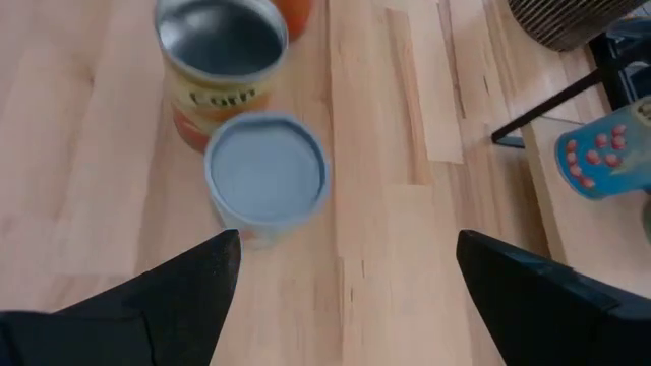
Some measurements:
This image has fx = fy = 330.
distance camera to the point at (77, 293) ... 20 cm
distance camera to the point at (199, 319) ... 8 cm
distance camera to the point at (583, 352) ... 6 cm
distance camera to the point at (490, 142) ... 34 cm
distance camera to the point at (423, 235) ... 28 cm
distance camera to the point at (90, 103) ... 23 cm
